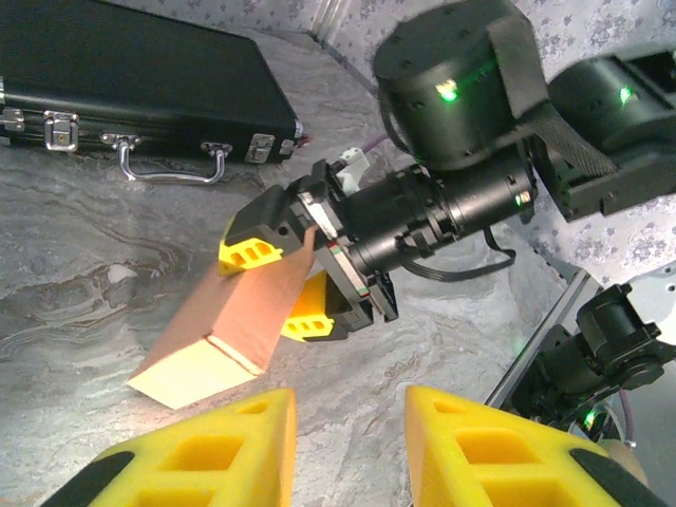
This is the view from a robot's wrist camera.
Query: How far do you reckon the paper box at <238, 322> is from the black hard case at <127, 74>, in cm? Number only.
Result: 31.5
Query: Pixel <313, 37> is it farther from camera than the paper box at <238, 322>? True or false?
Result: true
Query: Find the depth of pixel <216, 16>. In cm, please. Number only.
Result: 72.4
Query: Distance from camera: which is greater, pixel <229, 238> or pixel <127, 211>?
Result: pixel <127, 211>
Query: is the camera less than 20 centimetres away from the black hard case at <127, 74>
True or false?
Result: false
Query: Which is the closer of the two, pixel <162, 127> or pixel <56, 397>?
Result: pixel <56, 397>
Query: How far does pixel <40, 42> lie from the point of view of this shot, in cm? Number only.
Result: 38.3
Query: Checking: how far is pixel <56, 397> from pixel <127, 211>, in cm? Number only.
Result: 17.9
